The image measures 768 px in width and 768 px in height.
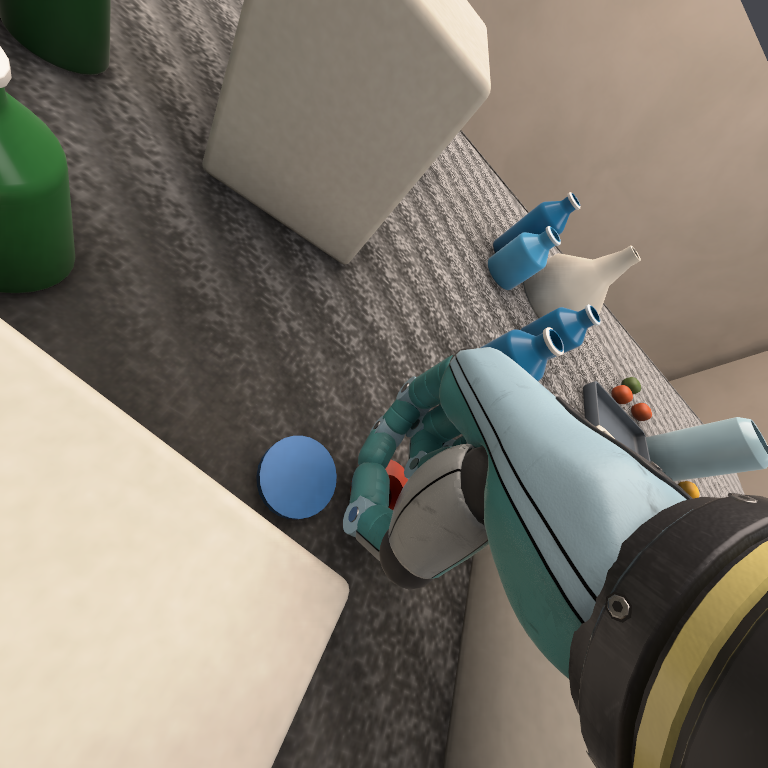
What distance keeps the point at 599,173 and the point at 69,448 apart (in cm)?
215.0

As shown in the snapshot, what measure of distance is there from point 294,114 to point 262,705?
0.810 feet

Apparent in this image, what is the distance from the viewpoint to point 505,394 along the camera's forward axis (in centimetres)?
10.4

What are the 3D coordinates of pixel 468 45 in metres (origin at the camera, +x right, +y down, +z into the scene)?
(0.041, -0.163, 0.166)

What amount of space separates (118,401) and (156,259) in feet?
0.261

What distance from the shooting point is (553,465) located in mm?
76

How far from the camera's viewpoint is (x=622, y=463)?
74 mm

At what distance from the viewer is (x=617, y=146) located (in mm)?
1540

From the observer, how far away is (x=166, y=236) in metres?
0.187

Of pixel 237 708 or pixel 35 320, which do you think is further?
pixel 35 320

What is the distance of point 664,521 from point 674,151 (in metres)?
2.145

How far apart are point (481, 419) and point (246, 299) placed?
0.527 ft

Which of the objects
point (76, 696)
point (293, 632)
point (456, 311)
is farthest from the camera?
point (456, 311)

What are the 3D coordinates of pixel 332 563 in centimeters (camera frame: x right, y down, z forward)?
(-2.6, 9.2, 17.6)

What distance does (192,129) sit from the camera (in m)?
0.226

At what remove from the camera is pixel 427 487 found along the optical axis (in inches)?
3.96

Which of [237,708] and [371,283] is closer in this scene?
[237,708]

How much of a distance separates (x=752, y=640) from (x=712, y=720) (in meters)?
0.011

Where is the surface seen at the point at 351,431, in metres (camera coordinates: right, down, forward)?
(-0.020, 0.029, 0.213)

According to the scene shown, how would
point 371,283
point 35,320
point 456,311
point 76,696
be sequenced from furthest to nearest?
point 456,311 → point 371,283 → point 35,320 → point 76,696

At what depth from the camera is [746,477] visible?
1672mm

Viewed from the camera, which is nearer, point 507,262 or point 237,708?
point 237,708

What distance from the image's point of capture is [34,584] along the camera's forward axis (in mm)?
75
